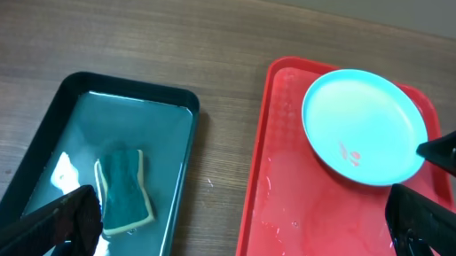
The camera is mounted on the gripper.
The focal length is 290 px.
what's the in-plane offset to the green-topped sponge at (128, 210) from the tool tip's line
I need it in centimetres. Just the number. Positive means left and up.
=> +13.0, -18.4
10 centimetres forward along the gripper axis — would that still leave it short of the red tray at (315, 213)? (Y/N)
=> Y
The red tray at (315, 213) — left of the gripper or not? (Y/N)
=> N
how far is the plate at (362, 119) off the gripper centerline, left or right in centimetres? Just the number. Positive means left.
=> -19.0
Should the gripper go up or down in the onboard camera view so it's aimed squarely at the red tray at (315, 213)?
=> down
Project the fingertip-to-green-topped sponge at (128, 210) vector onto the approach axis: how long is it in centimetres? Just the number.
=> 16.4
